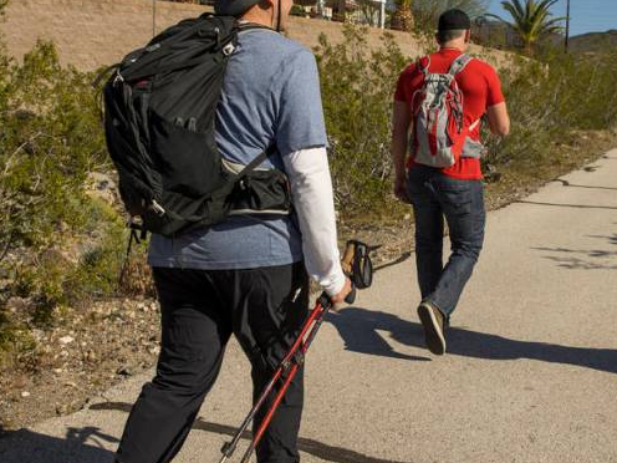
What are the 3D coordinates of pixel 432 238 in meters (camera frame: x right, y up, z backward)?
(0.70, -0.04, -4.92)

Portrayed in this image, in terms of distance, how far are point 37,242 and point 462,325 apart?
8.71 ft

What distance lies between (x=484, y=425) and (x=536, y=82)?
12378 millimetres

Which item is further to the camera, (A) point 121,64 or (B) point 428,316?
(B) point 428,316

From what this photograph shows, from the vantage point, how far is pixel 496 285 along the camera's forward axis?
642 cm

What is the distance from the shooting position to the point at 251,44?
104 inches

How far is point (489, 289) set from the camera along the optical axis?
6311 millimetres

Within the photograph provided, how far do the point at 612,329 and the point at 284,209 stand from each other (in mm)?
3413

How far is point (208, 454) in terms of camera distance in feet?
12.0

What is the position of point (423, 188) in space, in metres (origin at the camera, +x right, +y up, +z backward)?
(0.63, 0.23, -4.76)

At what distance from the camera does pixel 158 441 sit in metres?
2.67

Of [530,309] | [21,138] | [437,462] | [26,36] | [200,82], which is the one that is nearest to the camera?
[200,82]

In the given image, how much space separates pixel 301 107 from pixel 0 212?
193 cm

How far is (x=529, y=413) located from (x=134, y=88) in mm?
2517

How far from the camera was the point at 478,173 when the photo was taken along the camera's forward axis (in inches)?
185

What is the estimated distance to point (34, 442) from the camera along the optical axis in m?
3.75

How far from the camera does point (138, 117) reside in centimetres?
245

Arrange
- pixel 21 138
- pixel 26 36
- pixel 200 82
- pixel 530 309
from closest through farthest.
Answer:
pixel 200 82
pixel 21 138
pixel 530 309
pixel 26 36

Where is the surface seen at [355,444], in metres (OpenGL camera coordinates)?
(0.20, -0.91, -3.74)

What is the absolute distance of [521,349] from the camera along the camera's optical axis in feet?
16.4

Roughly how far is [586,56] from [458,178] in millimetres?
18415

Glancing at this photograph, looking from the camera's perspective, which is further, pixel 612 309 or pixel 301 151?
pixel 612 309

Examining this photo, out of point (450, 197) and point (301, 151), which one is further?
point (450, 197)
